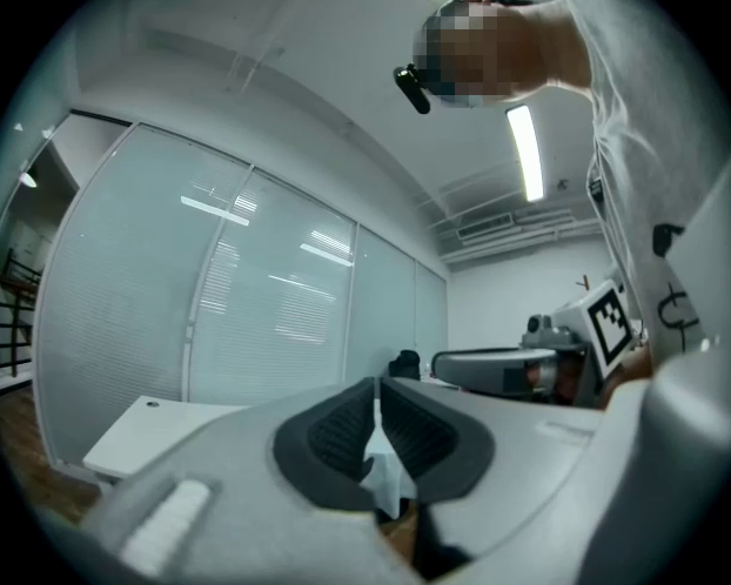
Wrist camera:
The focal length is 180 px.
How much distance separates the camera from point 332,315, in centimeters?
roughly 180.4 cm
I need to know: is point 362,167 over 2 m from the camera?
yes
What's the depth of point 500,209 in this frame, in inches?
roughly 112.0 in
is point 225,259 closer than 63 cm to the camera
no
